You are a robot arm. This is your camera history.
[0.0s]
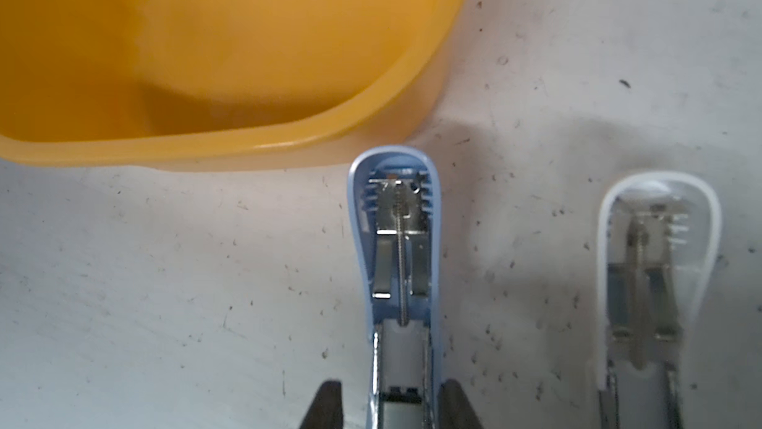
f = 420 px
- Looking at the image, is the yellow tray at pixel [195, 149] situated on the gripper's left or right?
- Confirmed: left.
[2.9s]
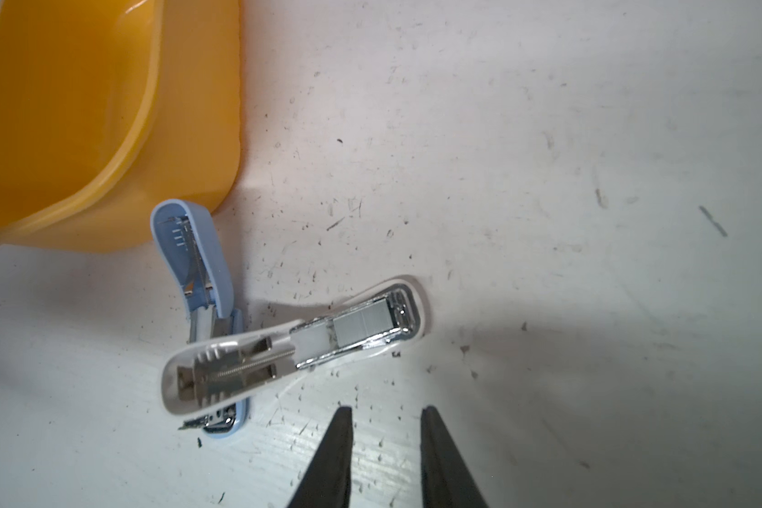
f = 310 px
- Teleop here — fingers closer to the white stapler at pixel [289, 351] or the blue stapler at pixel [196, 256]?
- The white stapler, it's closer.
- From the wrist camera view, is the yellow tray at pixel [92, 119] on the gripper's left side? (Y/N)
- Y.
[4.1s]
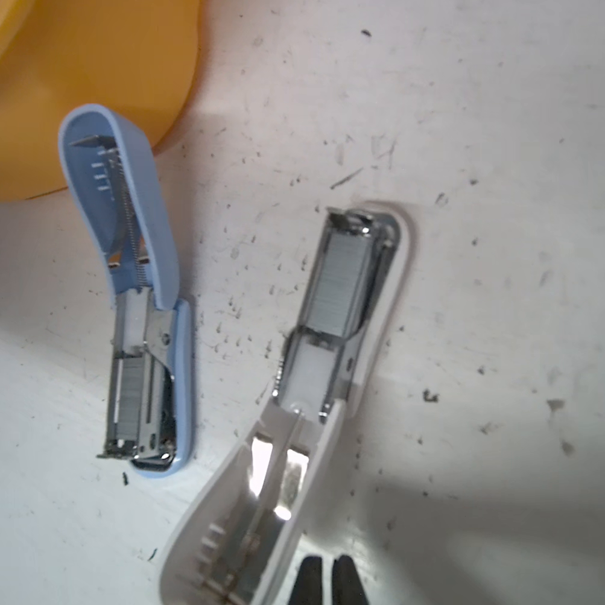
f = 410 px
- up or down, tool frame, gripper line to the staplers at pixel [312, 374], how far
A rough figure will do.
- Offset is 3 cm up.
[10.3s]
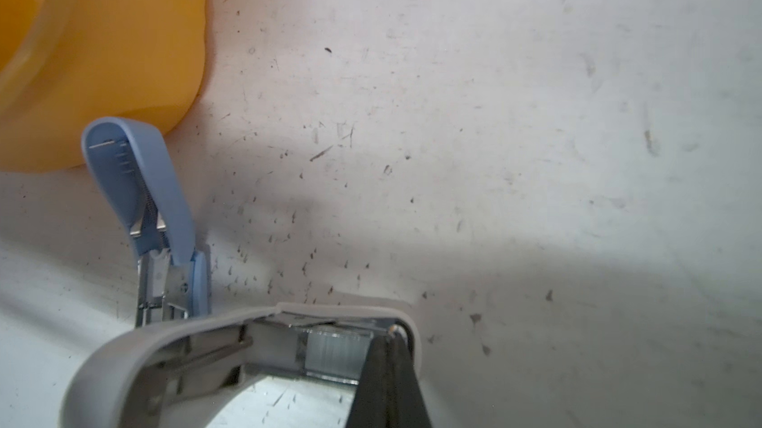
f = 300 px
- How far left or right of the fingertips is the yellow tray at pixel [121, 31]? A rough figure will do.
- It's 9 cm to the left.
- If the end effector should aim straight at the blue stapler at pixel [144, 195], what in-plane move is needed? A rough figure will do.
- Translate 10 cm to the left and 2 cm up.
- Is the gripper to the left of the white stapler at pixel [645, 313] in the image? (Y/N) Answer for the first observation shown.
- Y.
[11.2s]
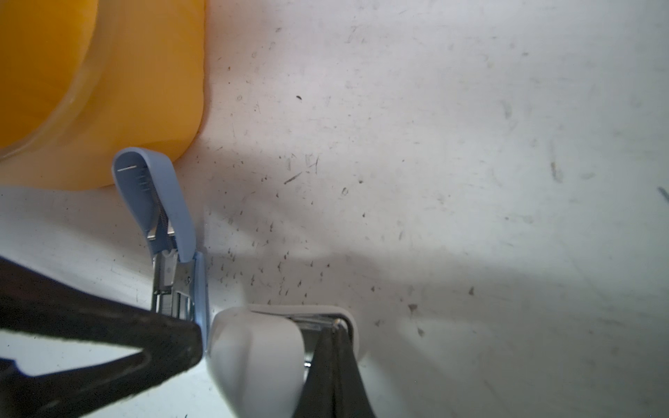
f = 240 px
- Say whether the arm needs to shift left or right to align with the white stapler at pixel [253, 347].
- Left for the white stapler at pixel [253, 347].
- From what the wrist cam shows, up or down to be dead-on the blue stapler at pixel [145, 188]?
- Up, in the image.
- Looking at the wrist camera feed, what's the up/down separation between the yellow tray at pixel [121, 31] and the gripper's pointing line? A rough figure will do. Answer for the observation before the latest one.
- That's 8 cm up, gripper frame.
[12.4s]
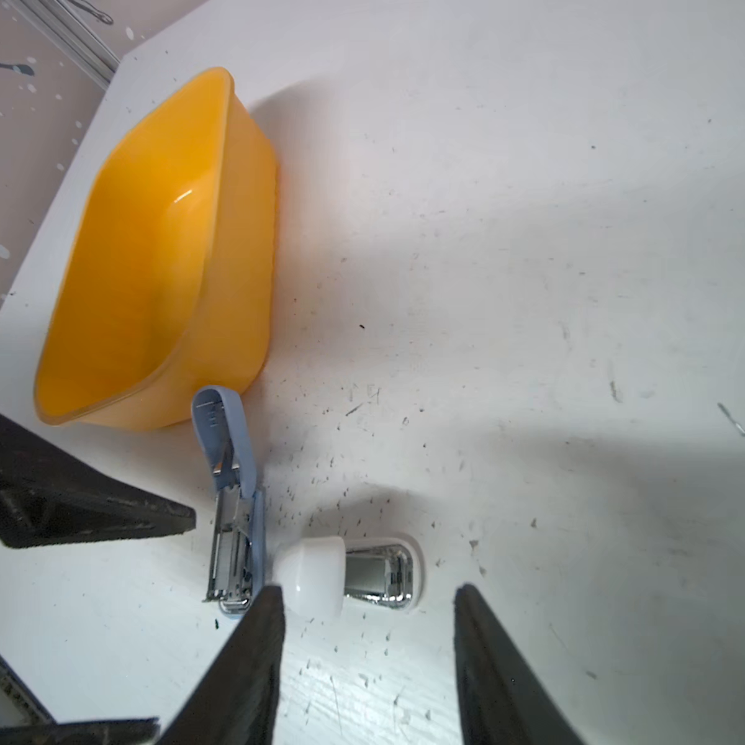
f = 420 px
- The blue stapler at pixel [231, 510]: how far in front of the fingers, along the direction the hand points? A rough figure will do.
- 10 cm along the approach axis.
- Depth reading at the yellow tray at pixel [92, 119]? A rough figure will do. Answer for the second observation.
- The yellow tray at pixel [92, 119] sits about 24 cm away.
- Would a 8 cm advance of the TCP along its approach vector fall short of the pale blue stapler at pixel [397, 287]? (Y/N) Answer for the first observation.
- N.
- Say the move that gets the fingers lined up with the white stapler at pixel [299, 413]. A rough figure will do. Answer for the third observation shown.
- Roughly 1 cm to the left and 2 cm up.
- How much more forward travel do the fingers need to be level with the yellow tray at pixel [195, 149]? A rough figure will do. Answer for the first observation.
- The yellow tray at pixel [195, 149]: 3 cm.
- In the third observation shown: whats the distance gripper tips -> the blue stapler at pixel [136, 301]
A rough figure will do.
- 10 cm, roughly.
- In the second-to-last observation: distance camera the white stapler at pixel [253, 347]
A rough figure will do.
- The camera is 7 cm from the white stapler at pixel [253, 347].
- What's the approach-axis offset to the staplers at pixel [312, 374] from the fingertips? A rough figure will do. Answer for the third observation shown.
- About 4 cm, forward only.
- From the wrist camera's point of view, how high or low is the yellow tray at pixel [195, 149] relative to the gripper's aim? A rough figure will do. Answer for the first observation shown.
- Jog 4 cm up.
